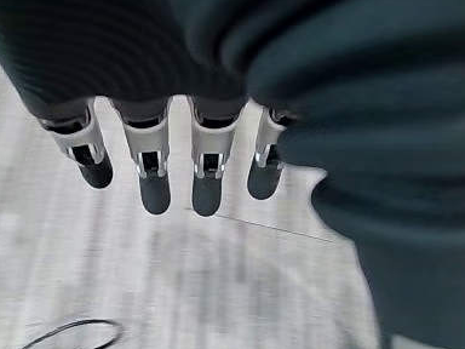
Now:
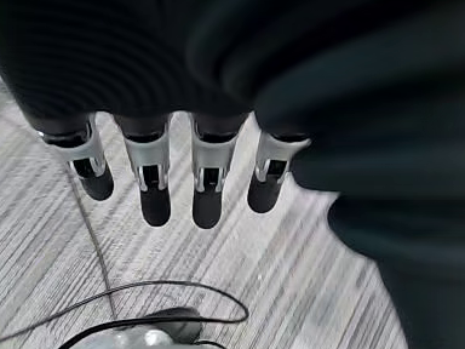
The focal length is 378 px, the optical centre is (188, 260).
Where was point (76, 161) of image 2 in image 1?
on the gripper
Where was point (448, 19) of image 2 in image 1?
on the gripper
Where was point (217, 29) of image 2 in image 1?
on the gripper
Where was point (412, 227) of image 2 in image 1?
on the gripper
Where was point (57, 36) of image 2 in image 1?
on the gripper
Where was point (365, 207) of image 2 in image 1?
on the gripper
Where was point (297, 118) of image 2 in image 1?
on the gripper
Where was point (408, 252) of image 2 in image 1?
on the gripper
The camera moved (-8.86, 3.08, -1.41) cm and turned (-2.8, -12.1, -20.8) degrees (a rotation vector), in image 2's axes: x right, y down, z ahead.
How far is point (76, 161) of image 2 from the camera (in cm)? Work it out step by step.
Same point in image 1: it moves with the camera, so can't triangulate
Depth by eye: about 14.7 cm
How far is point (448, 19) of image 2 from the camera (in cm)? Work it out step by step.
Same point in image 1: it moves with the camera, so can't triangulate
Depth by eye: about 4.6 cm
